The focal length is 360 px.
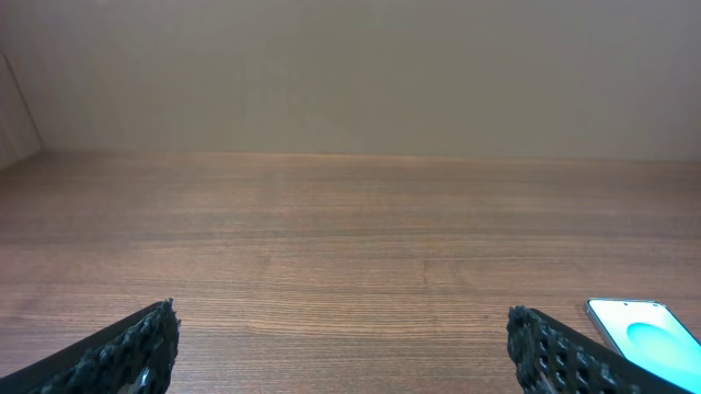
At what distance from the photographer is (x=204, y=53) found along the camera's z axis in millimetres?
550

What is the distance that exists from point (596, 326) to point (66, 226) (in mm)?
583

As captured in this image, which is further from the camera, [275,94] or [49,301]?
[275,94]

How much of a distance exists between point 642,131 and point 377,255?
1.818 ft

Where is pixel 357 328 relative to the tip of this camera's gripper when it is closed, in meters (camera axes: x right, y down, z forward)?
(0.006, 0.079, 0.209)

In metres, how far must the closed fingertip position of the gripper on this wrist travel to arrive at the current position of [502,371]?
0.23

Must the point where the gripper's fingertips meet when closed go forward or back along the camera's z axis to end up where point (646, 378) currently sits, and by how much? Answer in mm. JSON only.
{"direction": "back", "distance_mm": 35}

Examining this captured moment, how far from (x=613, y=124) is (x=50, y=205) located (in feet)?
2.87

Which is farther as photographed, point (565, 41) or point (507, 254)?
point (565, 41)

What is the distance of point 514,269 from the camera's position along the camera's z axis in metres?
0.37

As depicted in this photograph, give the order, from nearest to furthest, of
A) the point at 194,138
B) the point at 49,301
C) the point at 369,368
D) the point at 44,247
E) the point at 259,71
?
the point at 369,368, the point at 49,301, the point at 44,247, the point at 259,71, the point at 194,138

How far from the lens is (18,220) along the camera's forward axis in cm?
44.0

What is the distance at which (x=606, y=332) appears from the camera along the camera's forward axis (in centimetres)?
30.0

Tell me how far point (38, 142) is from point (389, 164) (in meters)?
0.62

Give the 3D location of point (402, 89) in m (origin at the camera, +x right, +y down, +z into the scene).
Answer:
(0.083, -0.176, 0.574)

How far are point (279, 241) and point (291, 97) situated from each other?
27.7cm

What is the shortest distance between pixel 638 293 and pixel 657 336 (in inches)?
2.43

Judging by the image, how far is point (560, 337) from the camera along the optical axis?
7.7cm

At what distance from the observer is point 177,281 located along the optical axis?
1.148ft

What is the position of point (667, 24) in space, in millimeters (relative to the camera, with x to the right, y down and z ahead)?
(469, -258, 523)

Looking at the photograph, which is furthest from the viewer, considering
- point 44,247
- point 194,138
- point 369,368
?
point 194,138

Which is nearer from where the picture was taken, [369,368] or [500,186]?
[369,368]

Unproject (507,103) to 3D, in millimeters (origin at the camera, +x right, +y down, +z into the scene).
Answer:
(259, -157, 585)

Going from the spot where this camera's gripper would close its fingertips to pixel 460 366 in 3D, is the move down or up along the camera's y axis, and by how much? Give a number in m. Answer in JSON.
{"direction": "down", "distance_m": 0.097}

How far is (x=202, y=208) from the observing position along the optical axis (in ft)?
1.54

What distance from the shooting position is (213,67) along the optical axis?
561 millimetres

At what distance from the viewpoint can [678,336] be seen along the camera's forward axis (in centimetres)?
29.3
